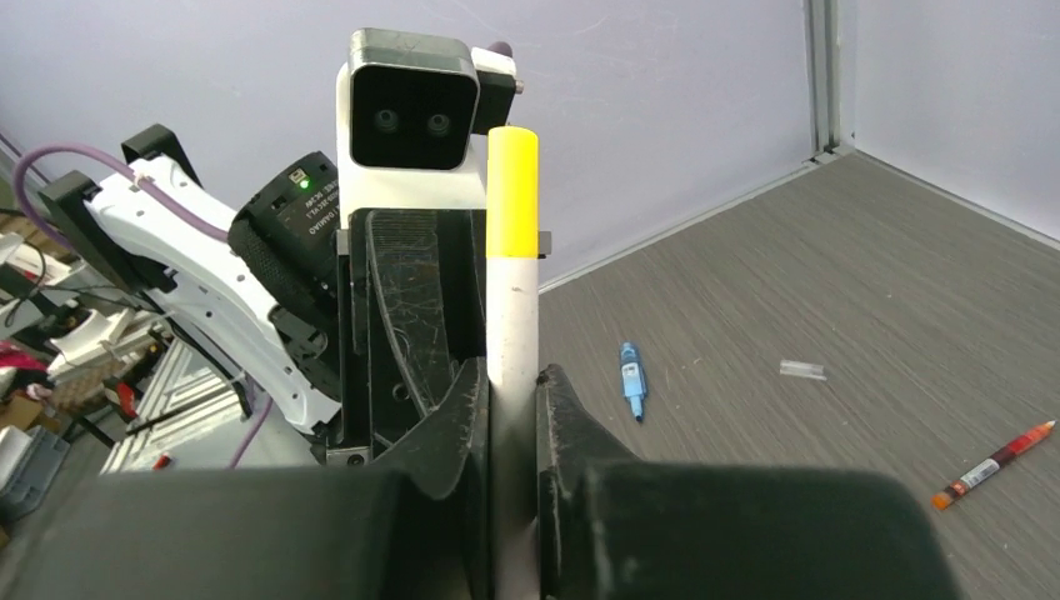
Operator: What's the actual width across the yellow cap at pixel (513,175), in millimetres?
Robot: 12
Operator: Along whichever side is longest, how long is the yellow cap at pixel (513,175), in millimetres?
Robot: 30
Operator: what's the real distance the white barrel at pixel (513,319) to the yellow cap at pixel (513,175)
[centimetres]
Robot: 3.3
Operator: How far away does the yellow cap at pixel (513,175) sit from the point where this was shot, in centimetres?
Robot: 12.4
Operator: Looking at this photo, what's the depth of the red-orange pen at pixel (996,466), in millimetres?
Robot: 420
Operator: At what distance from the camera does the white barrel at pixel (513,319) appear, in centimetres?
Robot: 12.4
